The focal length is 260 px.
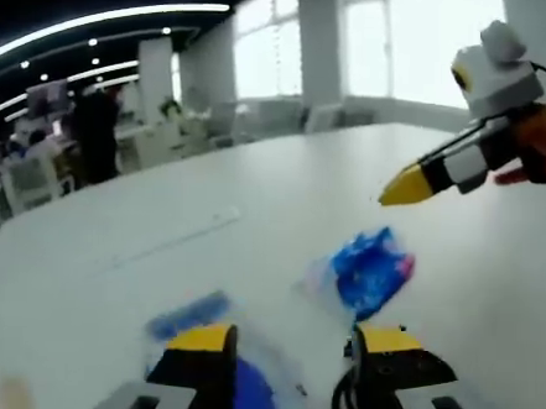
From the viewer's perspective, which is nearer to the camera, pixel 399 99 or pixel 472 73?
pixel 472 73

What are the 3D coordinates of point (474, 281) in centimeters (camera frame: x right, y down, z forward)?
(26.3, 9.9, 25.9)

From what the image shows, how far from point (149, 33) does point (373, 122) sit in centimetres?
485.8

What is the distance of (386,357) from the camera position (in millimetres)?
76

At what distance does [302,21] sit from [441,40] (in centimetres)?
175.7

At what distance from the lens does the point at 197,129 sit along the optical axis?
3081 mm

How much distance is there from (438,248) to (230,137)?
2544 mm

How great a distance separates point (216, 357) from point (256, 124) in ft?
8.55

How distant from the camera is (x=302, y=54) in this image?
2.88m

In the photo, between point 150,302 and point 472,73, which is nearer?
point 472,73

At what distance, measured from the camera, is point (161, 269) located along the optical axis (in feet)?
1.14

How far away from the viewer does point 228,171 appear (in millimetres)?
775

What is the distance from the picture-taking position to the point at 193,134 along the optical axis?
10.144 feet

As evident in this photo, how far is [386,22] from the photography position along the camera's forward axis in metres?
1.92

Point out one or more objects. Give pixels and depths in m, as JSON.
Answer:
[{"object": "white tabletop", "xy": [134, 247], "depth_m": 0.407}]

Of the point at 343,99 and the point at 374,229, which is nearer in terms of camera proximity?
the point at 374,229

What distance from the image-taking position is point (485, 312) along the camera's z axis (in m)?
0.21

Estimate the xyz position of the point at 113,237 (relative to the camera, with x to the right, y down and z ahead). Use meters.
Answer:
(-0.314, 0.061, 0.443)
